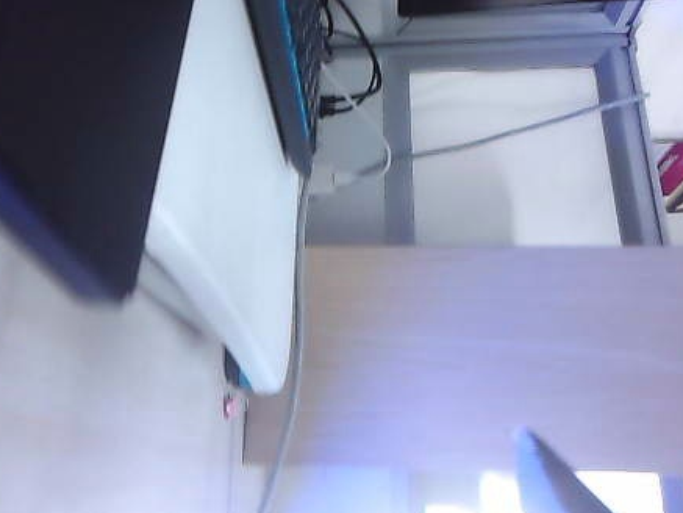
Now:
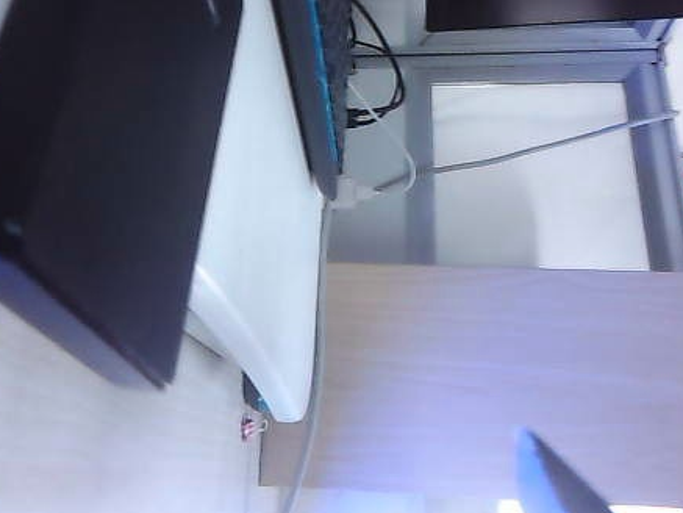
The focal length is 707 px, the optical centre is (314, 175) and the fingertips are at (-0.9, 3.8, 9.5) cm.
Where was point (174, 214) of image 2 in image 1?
[129, 141]
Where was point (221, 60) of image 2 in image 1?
[177, 9]
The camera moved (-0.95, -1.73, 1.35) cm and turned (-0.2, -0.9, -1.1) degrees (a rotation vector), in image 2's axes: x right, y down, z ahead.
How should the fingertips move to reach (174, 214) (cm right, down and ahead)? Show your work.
Match in image 1: (129, 141)
Lens distortion: small
Corrected for the turn = (129, 141) rotated by (0.2, 0.9, 1.1) degrees = (141, 135)
Parallax in y = 135 − 214 = -79 px
Pixels from centre = 135 − 175 = -40 px
Depth = (focal length × move down − pixels from centre × move ahead) ÷ parallax = (707 × (-1.73) − (-40) × 1.35) ÷ (-79) = (-1223.11 − (-54)) ÷ (-79) = -1169.11 ÷ (-79) = 14.8 cm
Right of the camera = (x − centre x) × depth ÷ focal length = (174 − 314) × 14.8 ÷ 707 = -2.9 cm
Down from the camera = (y − centre y) × depth ÷ focal length = (214 − 175) × 14.8 ÷ 707 = 0.8 cm
From the fingertips = (right, down, depth) − fingertips = (-2.9, 0.8, 14.8) − (-0.9, 3.8, 9.5) = (-2.0, -3.0, 5.3) cm
Is that point where the fingertips would close? no
